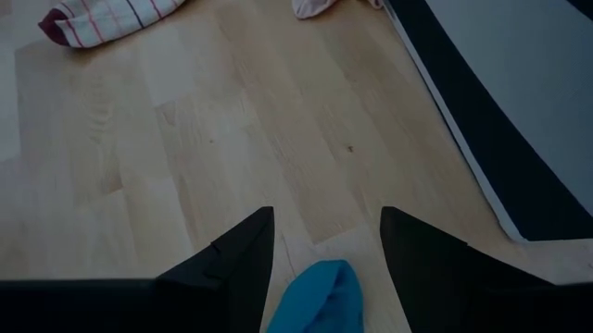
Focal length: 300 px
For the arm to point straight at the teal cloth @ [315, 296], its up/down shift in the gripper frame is 8.7 centimetres down.
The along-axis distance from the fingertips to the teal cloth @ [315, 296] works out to 5.4 centimetres.
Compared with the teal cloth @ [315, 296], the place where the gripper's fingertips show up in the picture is higher.
